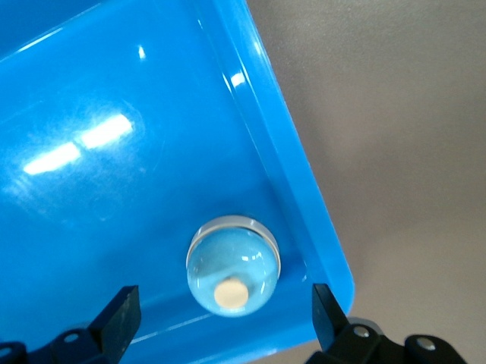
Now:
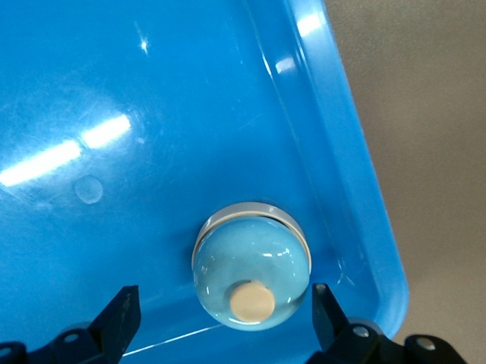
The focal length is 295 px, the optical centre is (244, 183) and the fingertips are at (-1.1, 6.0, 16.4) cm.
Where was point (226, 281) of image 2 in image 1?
[212, 278]
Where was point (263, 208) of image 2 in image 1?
[240, 220]
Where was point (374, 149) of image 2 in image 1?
[318, 167]
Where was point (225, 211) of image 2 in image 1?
[212, 223]
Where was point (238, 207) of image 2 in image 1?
[221, 220]
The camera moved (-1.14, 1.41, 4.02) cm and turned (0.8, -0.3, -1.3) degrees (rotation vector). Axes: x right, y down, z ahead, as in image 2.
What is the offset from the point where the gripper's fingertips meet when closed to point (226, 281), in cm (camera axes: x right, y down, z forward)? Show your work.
Match in image 1: (212, 278)
Lens distortion: small
Without the rotation = (212, 278) rotated by (-0.8, 0.3, 1.3) degrees = (211, 282)
Disparity in x = 211 − 226 = -15 px
Pixels from centre = 211 − 244 = -33 px
Depth = (focal length × move right − pixels from centre × move ahead) / disparity = (295 × (-1.14) − (-33) × 4.02) / (-15) = (-336.3 − (-132.66)) / (-15) = -203.64 / (-15) = 13.6 cm
Right of the camera = (x − centre x) × depth / focal length = (226 − 244) × 13.6 / 295 = -0.8 cm
Down from the camera = (y − centre y) × depth / focal length = (281 − 183) × 13.6 / 295 = 4.5 cm
Offset = (right, down, depth) − fingertips = (-0.8, 4.5, 13.6) − (-1.1, 6.0, 16.4) = (0.3, -1.5, -2.8) cm
Would the fingertips close on that exact spot? maybe
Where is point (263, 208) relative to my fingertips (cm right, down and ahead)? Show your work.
Match in image 1: (240, 220)
Lens distortion: small
Without the rotation = (240, 220) rotated by (-0.8, 0.3, 1.3) degrees = (241, 224)
Disparity in x = 241 − 263 = -22 px
Pixels from centre = 241 − 244 = -3 px
Depth = (focal length × move right − pixels from centre × move ahead) / disparity = (295 × (-1.14) − (-3) × 4.02) / (-22) = (-336.3 − (-12.06)) / (-22) = -324.24 / (-22) = 14.7 cm
Right of the camera = (x − centre x) × depth / focal length = (263 − 244) × 14.7 / 295 = 0.9 cm
Down from the camera = (y − centre y) × depth / focal length = (208 − 183) × 14.7 / 295 = 1.2 cm
Offset = (right, down, depth) − fingertips = (0.9, 1.2, 14.7) − (-1.1, 6.0, 16.4) = (2.0, -4.8, -1.7) cm
Would the fingertips close on that exact spot? no
